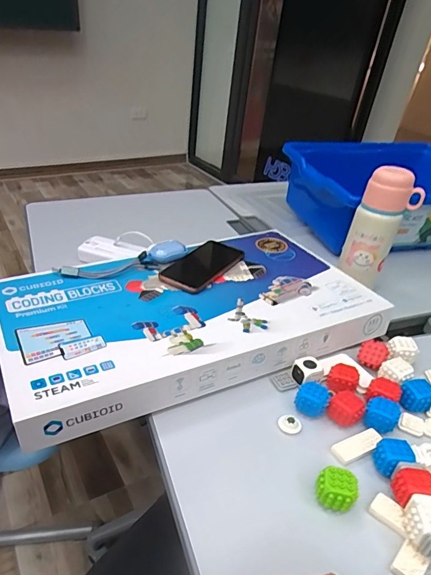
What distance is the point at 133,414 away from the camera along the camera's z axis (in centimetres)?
45.5

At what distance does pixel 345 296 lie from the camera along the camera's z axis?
2.147 feet

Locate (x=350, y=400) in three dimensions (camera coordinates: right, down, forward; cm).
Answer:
(16.3, 13.9, 49.3)

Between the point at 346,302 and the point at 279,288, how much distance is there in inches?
4.03

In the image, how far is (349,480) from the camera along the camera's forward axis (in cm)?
39.6

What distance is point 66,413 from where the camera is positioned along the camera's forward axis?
0.40 m

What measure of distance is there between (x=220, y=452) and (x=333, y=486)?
0.415 ft

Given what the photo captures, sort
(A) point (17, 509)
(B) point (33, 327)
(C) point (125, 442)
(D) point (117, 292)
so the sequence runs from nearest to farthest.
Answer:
1. (B) point (33, 327)
2. (D) point (117, 292)
3. (A) point (17, 509)
4. (C) point (125, 442)

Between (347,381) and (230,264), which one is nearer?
(347,381)

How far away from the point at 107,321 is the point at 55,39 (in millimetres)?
2505

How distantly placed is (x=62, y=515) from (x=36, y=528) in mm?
74

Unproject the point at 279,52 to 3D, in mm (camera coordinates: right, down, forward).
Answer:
(307, -1164, 2292)

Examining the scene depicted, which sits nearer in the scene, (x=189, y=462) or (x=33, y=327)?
(x=189, y=462)

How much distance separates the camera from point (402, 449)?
1.427ft

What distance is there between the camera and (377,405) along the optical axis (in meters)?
0.49

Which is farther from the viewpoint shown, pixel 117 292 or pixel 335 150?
pixel 335 150

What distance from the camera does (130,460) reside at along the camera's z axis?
3.583 feet

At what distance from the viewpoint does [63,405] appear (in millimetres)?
402

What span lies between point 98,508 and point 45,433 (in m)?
0.73

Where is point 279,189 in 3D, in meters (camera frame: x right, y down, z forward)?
(0.169, -0.256, 1.170)

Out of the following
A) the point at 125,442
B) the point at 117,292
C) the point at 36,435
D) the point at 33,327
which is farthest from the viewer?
the point at 125,442

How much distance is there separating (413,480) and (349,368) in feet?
0.54

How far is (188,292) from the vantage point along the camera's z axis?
0.62m
